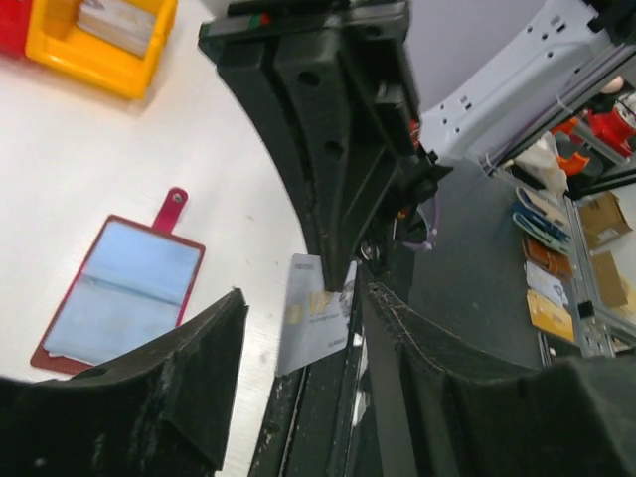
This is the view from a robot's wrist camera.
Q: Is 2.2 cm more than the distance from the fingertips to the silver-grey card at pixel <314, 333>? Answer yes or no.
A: no
